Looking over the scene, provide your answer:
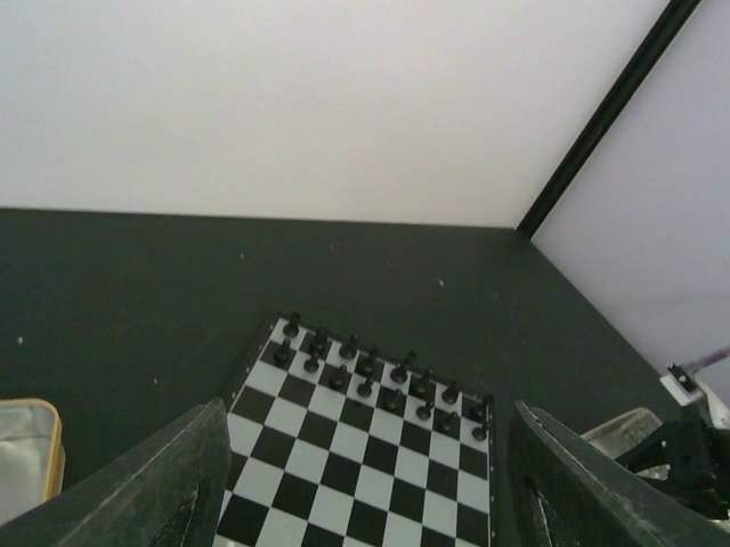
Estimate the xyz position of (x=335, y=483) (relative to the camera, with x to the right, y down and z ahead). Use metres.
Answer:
(-0.026, 0.175, 0.377)

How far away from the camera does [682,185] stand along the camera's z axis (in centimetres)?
72.0

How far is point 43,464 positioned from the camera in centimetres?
32.5

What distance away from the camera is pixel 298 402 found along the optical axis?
42.4cm

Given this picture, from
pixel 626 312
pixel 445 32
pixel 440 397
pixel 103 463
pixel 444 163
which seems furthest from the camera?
pixel 626 312

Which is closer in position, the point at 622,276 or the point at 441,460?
the point at 441,460

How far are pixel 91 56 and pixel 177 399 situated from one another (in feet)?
1.173

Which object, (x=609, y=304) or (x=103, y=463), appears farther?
(x=609, y=304)

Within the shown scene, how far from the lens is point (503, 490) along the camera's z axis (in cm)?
44.4

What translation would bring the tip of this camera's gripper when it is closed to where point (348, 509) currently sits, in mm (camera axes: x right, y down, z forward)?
(-15, 158, 268)

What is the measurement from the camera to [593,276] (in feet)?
2.803

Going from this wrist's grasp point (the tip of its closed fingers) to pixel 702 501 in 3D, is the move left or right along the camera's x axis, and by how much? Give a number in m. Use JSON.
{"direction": "right", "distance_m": 0.262}

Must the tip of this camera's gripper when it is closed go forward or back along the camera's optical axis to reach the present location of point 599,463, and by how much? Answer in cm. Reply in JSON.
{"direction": "back", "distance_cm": 3.0}

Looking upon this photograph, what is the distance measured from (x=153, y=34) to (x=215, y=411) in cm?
50.3

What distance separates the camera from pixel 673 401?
0.660 metres

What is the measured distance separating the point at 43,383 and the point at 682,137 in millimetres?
914

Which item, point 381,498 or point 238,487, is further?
point 381,498

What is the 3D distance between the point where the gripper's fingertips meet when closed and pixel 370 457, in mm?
337

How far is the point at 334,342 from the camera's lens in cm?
49.7

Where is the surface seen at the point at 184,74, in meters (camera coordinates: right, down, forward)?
(-0.205, -0.227, 0.499)

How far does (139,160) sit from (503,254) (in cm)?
60.8

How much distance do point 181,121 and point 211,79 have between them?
6.3 centimetres

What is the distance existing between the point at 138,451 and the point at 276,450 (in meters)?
0.337

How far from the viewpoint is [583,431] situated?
21.61 inches

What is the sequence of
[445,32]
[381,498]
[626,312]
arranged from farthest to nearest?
[626,312] → [445,32] → [381,498]

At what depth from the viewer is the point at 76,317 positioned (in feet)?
1.402

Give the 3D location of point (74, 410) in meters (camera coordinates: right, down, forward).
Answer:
(-0.240, 0.110, 0.363)
